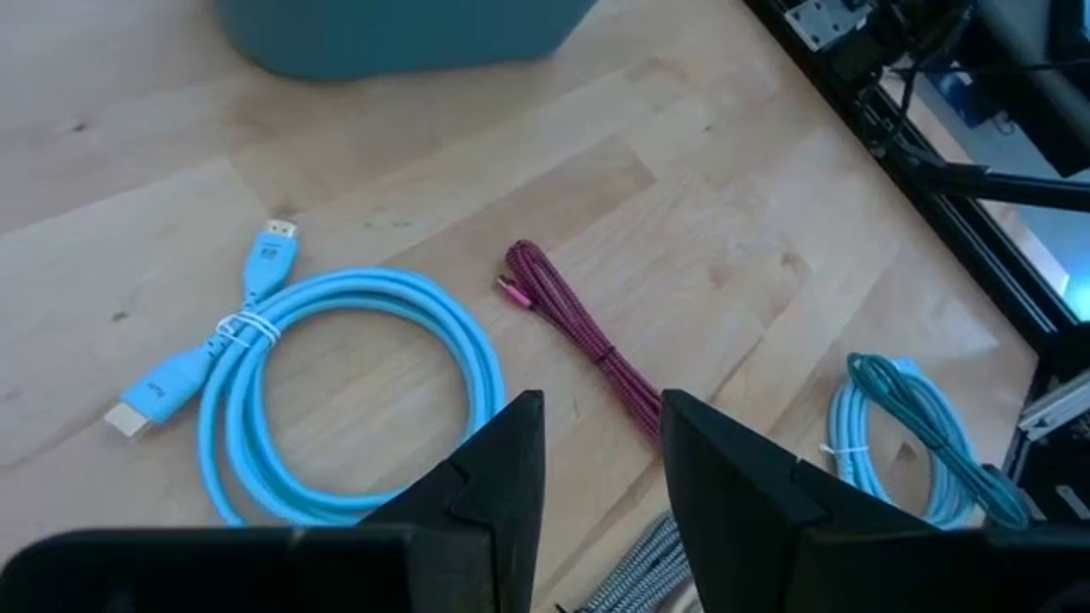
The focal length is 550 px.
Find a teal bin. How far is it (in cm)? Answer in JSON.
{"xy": [315, 40], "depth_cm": 29.3}
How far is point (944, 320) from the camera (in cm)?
51.8
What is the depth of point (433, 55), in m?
0.351
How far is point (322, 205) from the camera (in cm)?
30.6
